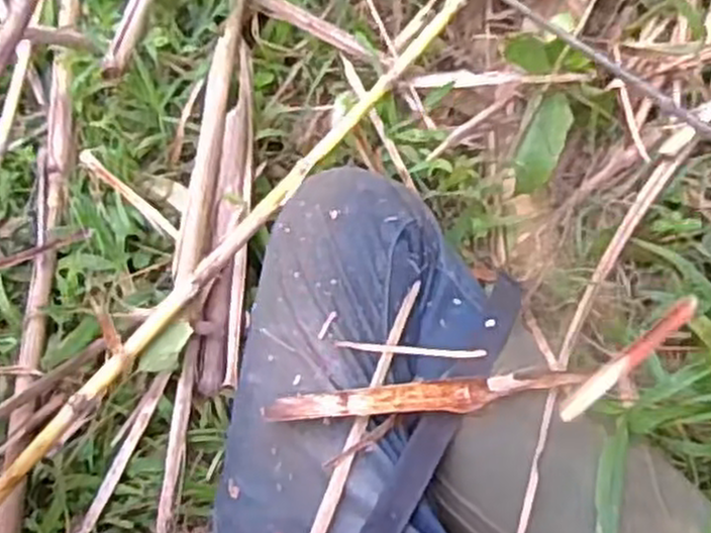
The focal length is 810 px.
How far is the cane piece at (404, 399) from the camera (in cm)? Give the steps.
Edge pixels: (273, 401), (573, 385)
Real size ≈ 19.9 cm
Size in pixels = √((573 − 273)² + (401 − 385)²) = 300 px
Distance from the camera = focal length × real size ÷ size in pixels = 810 × 19.9 ÷ 300 = 53.7 cm
